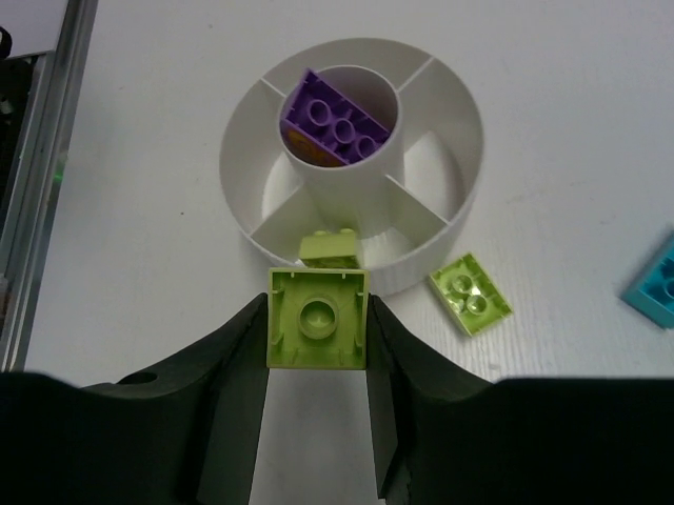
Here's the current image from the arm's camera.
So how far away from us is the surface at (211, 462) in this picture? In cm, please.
7.4 cm
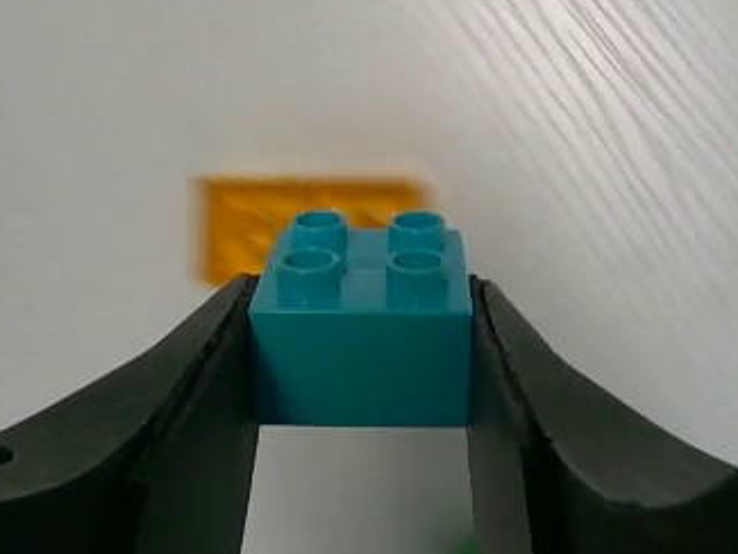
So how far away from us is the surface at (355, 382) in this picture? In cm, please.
12.8 cm
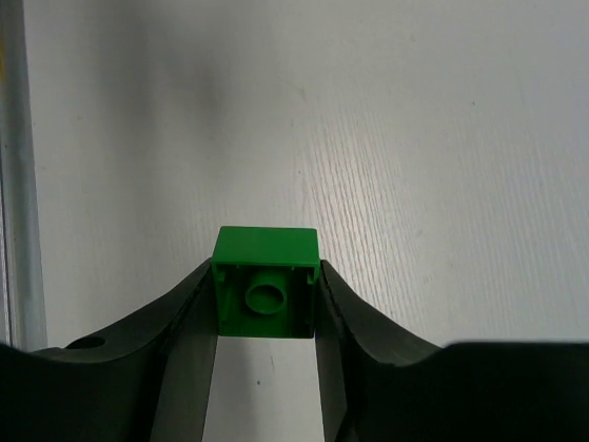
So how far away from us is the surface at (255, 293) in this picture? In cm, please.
12.9 cm
